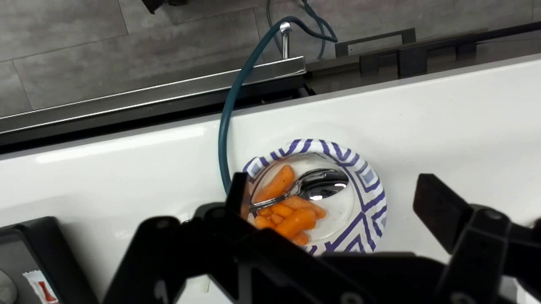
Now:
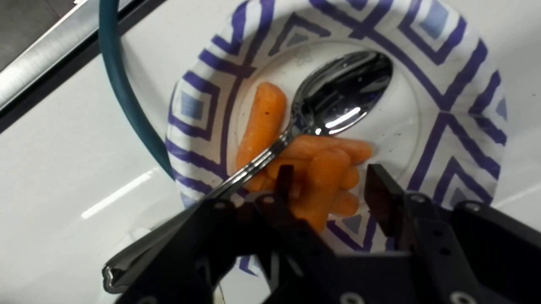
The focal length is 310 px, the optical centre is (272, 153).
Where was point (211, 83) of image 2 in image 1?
[268, 163]
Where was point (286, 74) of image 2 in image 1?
[299, 165]
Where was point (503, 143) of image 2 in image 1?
[380, 236]
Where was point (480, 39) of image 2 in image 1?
[383, 191]
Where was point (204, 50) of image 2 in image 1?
[273, 152]
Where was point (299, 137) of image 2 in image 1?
[293, 196]
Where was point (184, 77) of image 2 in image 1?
[260, 158]
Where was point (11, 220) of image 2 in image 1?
[113, 179]
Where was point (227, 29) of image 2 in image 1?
[286, 148]
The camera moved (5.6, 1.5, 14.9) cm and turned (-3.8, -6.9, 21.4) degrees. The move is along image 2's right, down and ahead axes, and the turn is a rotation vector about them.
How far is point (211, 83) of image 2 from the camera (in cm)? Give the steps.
In image 1: (268, 163)
Lens distortion: small
With the camera's turn undone = (268, 163) rotated by (3.8, 6.9, -21.4) degrees = (305, 137)
Shift in x = 305 - 211 = 94 px
Pixels from centre = 305 - 272 = 33 px
Depth = (focal length × move right - pixels from centre × move ahead) / shift = (310 × 5.6 - 33 × 14.9) / 94 = (1736 - 491.7) / 94 = 1244.3 / 94 = 13.2 cm
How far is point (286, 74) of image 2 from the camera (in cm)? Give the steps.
In image 1: (299, 165)
Lens distortion: small
With the camera's turn undone = (299, 165) rotated by (3.8, 6.9, -21.4) degrees = (335, 127)
Shift in y = 127 - 74 = 53 px
Pixels from centre = 127 - 153 = -26 px
Depth = (focal length × move down - pixels from centre × move ahead) / shift = (310 × 1.5 - (-26) × 14.9) / 53 = (465 - (-387.4)) / 53 = 852.4 / 53 = 16.1 cm
